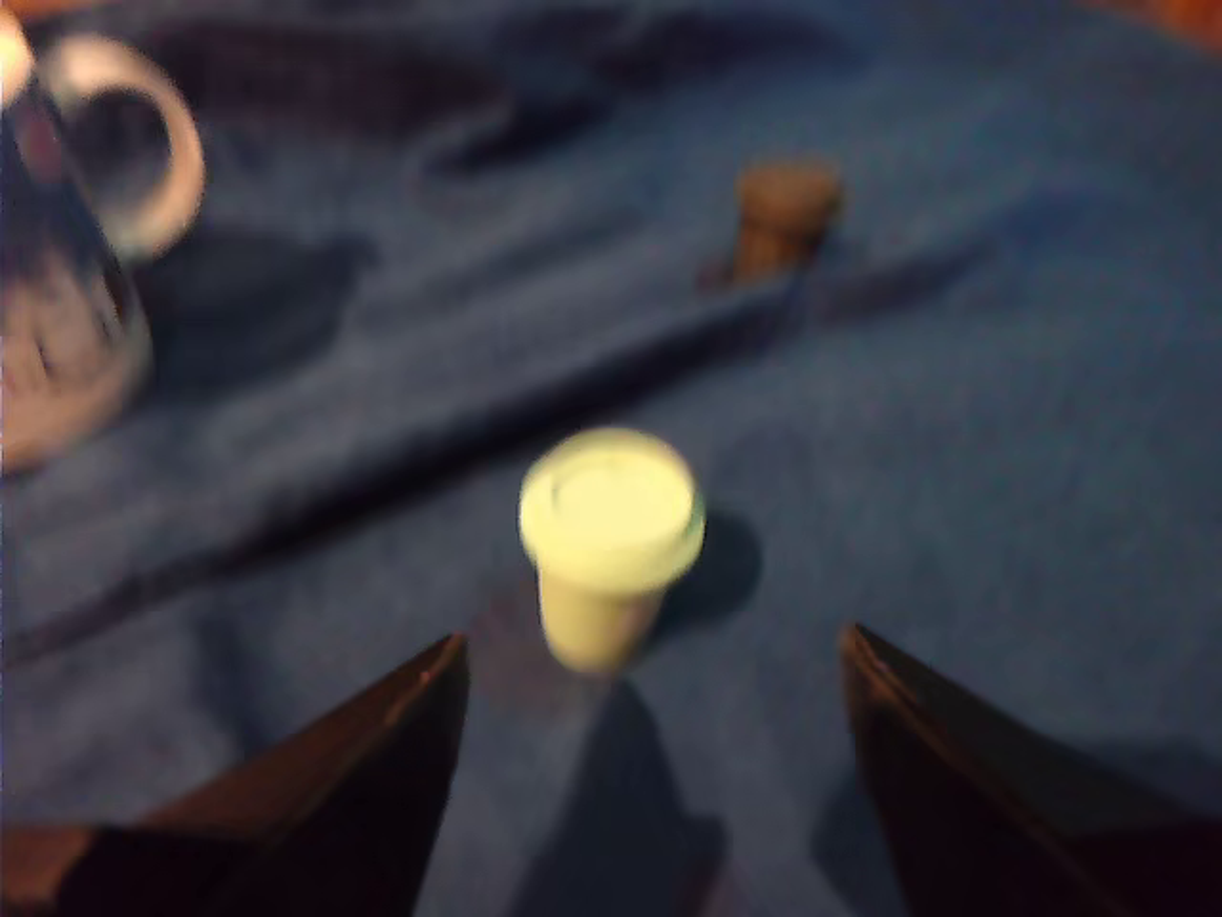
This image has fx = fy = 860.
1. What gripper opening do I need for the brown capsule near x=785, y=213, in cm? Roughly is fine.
3
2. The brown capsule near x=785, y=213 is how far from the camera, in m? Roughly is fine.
0.27
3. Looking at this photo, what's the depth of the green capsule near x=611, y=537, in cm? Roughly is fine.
16
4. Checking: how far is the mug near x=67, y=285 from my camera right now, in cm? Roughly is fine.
20
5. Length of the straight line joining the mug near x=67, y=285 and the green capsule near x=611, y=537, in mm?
145
